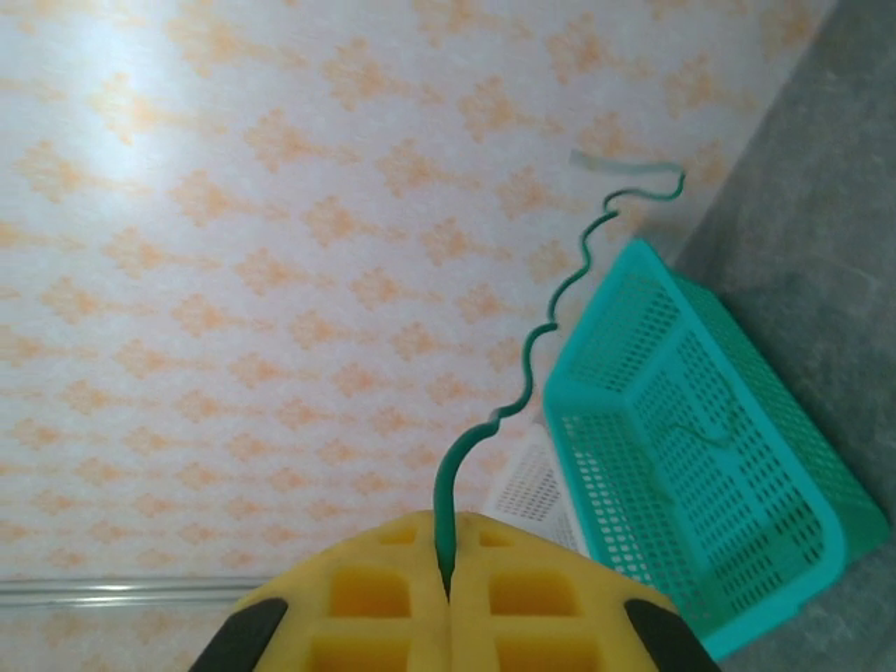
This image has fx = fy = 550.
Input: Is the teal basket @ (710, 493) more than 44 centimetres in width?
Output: no
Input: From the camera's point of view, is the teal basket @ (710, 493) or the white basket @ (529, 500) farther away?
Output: white basket
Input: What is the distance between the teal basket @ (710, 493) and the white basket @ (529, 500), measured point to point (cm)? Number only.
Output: 31.9
